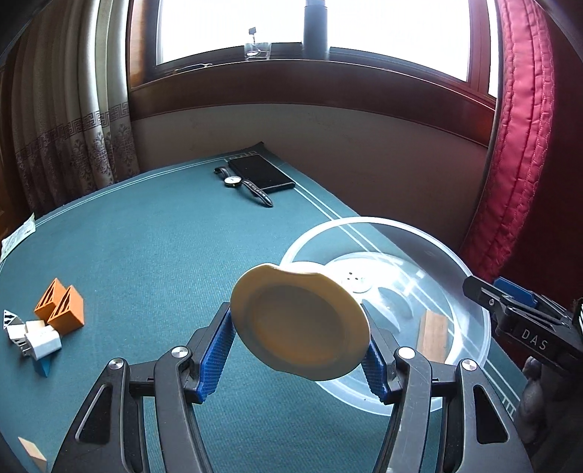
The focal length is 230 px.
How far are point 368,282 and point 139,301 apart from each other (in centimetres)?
24.9

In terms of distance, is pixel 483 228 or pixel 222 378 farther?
pixel 483 228

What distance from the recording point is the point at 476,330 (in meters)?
0.166

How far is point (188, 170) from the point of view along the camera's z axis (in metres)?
0.447

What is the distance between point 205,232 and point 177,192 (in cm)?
14.5

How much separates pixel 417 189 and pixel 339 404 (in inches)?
21.67

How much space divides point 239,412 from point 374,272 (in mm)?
200

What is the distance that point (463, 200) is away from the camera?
49.7cm

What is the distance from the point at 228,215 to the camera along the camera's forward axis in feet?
1.055

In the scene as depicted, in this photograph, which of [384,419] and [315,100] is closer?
[384,419]

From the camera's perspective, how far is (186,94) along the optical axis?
1.591 ft

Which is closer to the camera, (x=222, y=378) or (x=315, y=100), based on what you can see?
(x=222, y=378)

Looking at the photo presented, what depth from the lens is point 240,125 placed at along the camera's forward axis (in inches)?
20.86

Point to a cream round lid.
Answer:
(300, 322)

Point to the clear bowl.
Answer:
(474, 315)

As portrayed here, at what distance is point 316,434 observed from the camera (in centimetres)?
11.9

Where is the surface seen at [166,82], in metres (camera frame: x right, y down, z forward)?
(-0.345, -0.435, 0.461)

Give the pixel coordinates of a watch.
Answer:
(233,180)

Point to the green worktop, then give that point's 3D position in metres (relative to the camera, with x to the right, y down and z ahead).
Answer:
[149, 255], at (-0.179, 0.023, 0.251)

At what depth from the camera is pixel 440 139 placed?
439 millimetres

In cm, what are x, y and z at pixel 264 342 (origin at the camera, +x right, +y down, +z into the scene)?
(-1.2, 4.7, 9.4)

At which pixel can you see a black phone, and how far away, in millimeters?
(261, 173), 415 millimeters
